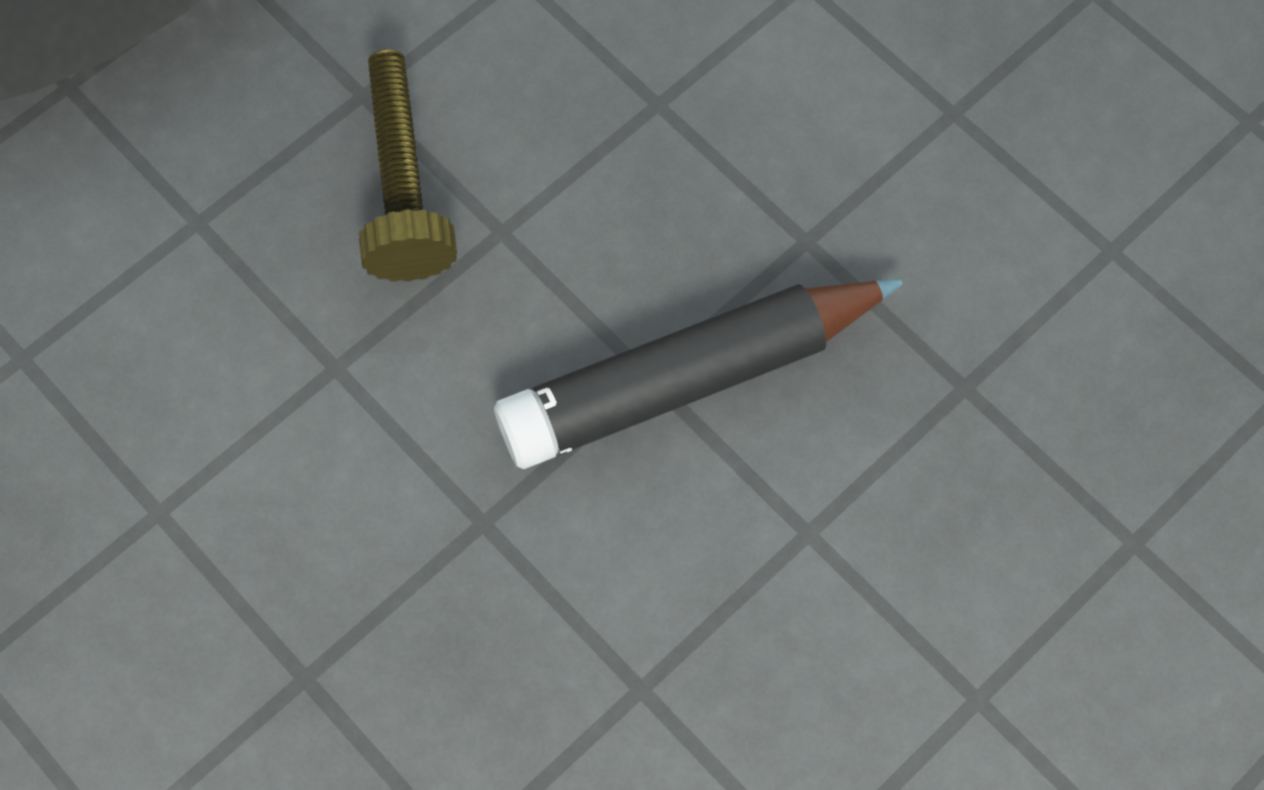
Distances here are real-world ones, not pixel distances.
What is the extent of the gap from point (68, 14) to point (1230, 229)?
0.247m

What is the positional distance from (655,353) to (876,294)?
47mm

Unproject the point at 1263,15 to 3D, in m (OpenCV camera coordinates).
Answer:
(0.138, -0.083, 0.394)

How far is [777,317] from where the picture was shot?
13.81 inches

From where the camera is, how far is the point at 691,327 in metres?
0.353

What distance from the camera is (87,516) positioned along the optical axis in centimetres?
35.0

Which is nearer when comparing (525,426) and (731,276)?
(525,426)

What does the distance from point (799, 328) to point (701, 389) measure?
23 millimetres

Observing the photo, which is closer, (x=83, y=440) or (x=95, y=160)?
(x=83, y=440)

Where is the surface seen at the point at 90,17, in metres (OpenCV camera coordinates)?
(-0.113, -0.079, 0.375)

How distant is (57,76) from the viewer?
14.38 inches

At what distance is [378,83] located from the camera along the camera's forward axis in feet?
1.219

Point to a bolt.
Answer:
(405, 224)

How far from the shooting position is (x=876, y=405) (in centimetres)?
35.9

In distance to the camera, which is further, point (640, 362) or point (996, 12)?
point (996, 12)

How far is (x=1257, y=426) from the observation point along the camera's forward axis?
358mm

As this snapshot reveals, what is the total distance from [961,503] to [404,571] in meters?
0.109

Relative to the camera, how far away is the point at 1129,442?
357 millimetres
